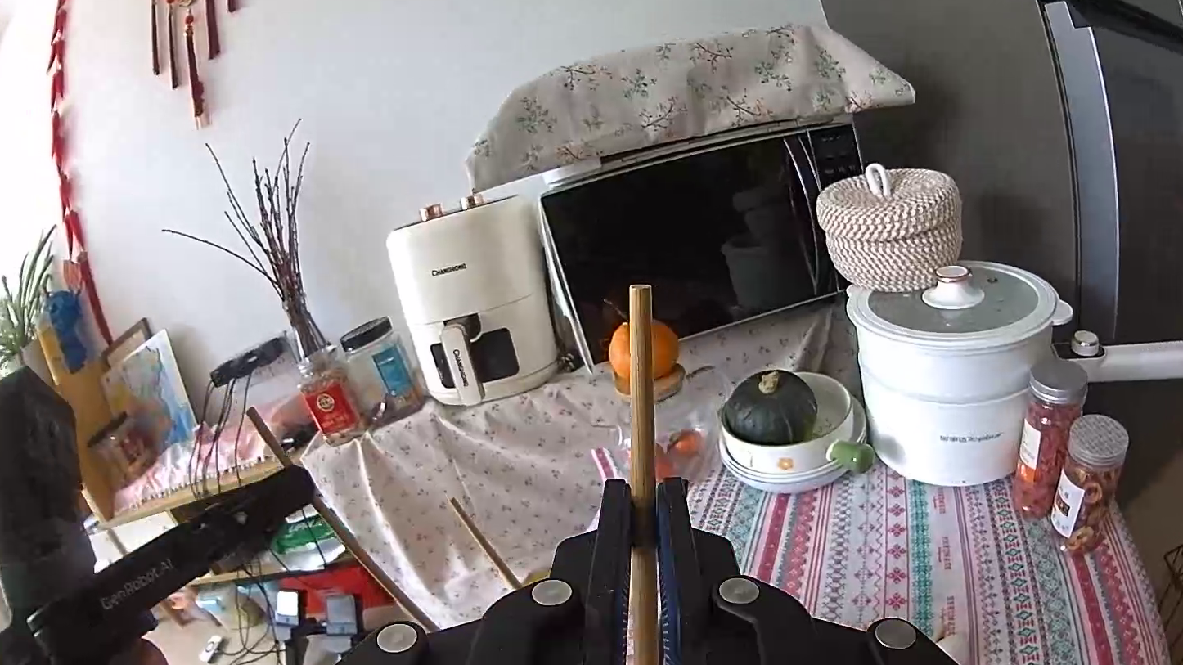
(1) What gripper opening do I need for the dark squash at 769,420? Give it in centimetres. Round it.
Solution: 10 cm
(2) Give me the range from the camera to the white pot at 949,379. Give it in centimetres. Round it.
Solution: 38 cm
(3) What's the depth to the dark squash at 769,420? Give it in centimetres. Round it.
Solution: 51 cm
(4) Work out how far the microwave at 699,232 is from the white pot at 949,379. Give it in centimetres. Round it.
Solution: 37 cm
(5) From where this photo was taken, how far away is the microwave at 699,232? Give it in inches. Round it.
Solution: 25 in
